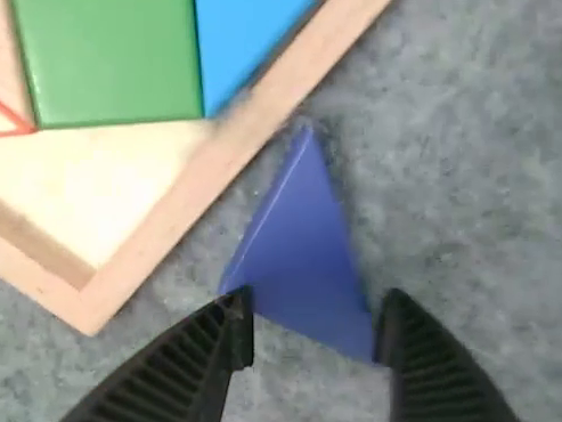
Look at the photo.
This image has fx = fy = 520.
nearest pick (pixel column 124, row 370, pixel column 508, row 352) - pixel column 124, row 370
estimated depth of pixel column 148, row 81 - 10.7 cm
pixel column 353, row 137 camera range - 12.4 cm
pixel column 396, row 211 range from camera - 13.0 cm
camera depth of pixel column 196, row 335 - 10.8 cm
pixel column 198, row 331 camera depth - 10.7 cm
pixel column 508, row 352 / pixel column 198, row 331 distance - 8.8 cm
